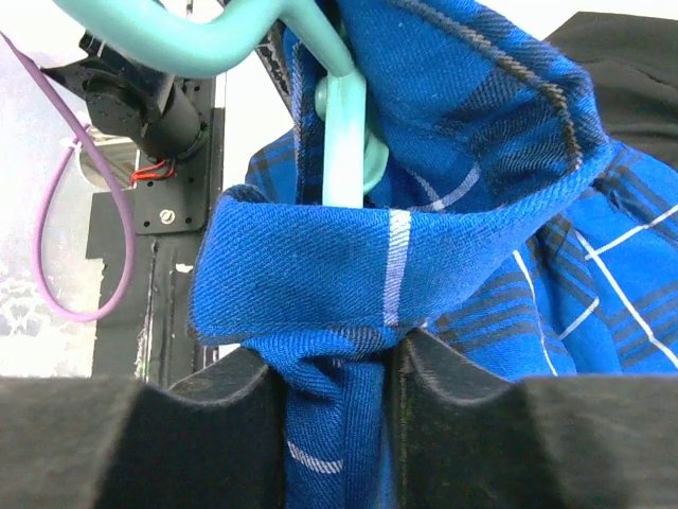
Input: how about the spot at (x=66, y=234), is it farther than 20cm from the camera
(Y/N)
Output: Y
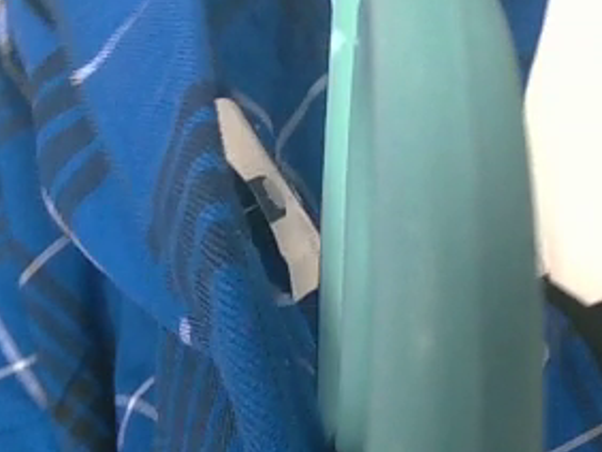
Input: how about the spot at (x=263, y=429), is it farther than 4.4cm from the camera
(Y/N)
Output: Y
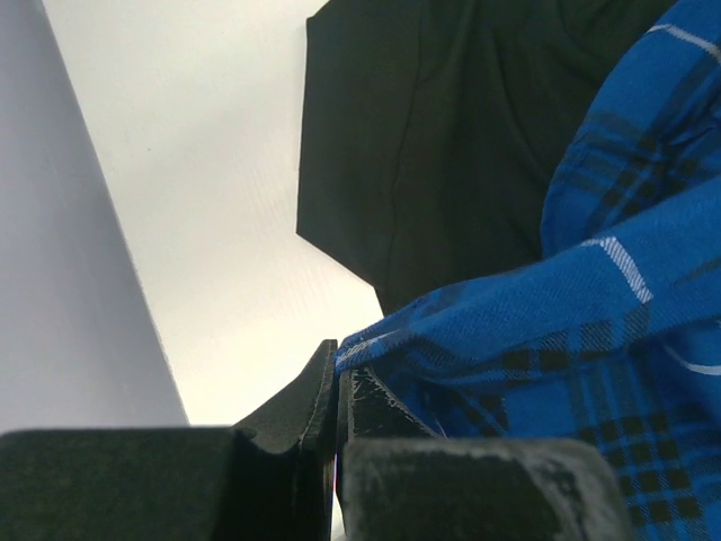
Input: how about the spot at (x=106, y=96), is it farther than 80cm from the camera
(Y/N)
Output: N
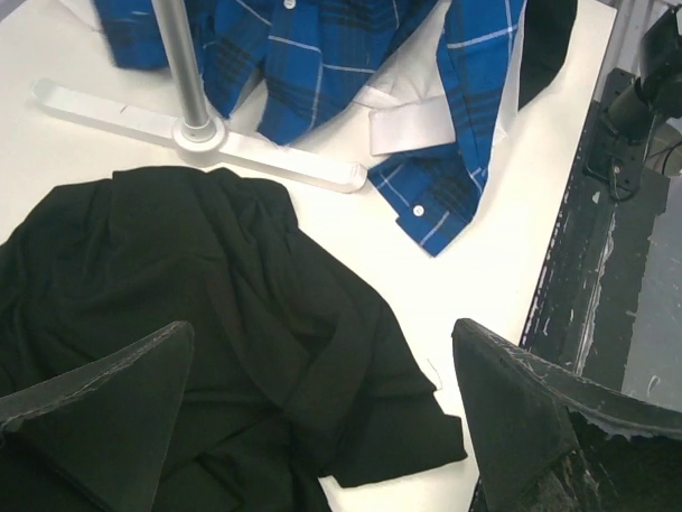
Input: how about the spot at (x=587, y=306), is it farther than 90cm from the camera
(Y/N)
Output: N
